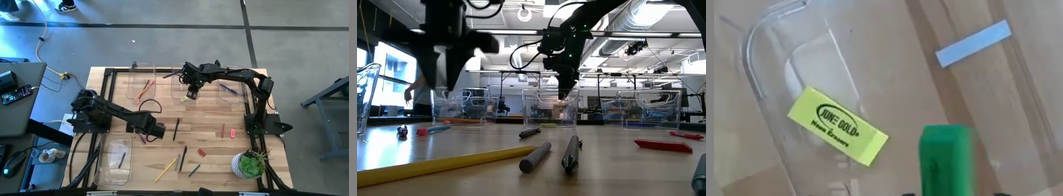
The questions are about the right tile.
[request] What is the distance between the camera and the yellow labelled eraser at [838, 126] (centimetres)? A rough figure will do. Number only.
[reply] 18
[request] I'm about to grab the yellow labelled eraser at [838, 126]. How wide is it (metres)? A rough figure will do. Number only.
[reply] 0.02
